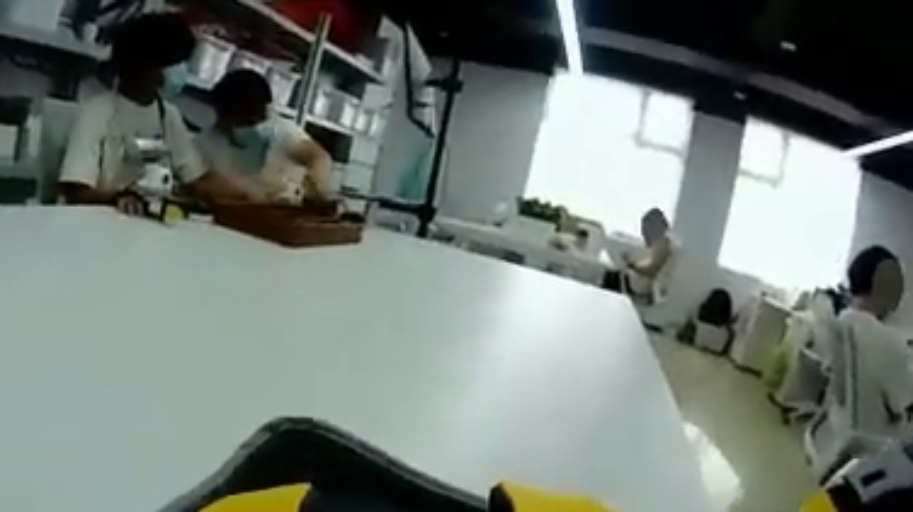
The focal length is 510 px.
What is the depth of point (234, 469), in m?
0.27
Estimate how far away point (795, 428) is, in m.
2.73
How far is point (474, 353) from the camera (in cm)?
64.1
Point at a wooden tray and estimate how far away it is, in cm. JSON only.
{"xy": [278, 224], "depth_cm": 110.1}
